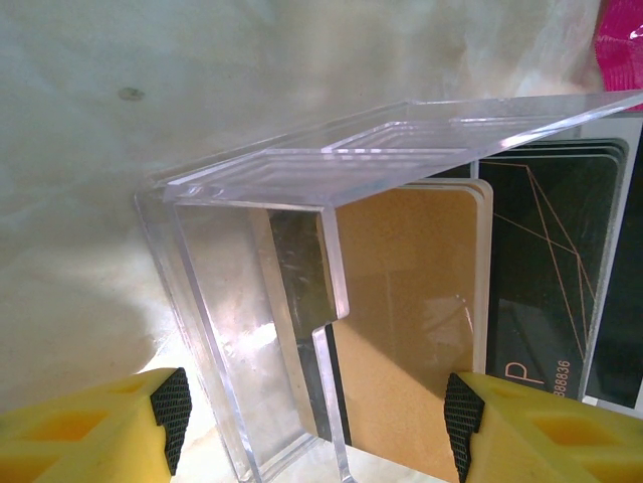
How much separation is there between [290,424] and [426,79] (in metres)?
0.13

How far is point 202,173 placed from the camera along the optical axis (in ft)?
0.32

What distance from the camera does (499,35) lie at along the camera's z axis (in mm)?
160

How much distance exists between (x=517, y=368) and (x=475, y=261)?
0.05 meters

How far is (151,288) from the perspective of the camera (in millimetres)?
97

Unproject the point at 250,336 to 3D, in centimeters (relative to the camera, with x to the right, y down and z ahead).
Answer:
(-1.9, 2.8, 12.0)

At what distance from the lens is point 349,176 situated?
0.242ft

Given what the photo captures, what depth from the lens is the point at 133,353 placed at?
0.322 ft

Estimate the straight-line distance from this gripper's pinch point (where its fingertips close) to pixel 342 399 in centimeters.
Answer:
2.4

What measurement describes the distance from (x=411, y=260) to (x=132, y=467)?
65mm

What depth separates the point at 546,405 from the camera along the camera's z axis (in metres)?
0.07

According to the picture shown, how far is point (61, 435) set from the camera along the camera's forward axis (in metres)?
0.07

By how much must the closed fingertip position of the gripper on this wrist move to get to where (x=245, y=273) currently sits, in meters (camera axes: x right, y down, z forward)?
(-0.021, -0.026, 0.019)

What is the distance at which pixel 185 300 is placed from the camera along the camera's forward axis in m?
0.10

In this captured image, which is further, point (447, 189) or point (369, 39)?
point (369, 39)

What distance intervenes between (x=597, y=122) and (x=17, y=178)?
0.402 ft

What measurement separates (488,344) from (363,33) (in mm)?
97

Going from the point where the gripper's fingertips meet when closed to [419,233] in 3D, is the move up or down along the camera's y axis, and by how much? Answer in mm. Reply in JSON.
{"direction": "up", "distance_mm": 36}

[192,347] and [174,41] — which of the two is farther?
[192,347]

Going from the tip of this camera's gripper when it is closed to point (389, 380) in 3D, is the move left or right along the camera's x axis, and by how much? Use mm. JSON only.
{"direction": "right", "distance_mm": 18}

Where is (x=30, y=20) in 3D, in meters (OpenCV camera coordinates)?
(-0.051, -0.040, 0.071)

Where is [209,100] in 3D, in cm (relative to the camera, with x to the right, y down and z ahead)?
(-2.5, -3.5, 9.4)

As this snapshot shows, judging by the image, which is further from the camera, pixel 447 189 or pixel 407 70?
pixel 407 70

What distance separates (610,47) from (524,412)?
230 mm

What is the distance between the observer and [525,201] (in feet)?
0.30

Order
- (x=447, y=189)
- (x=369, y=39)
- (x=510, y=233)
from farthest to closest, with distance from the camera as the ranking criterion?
1. (x=369, y=39)
2. (x=510, y=233)
3. (x=447, y=189)

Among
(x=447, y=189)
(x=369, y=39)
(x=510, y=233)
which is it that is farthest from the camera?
(x=369, y=39)
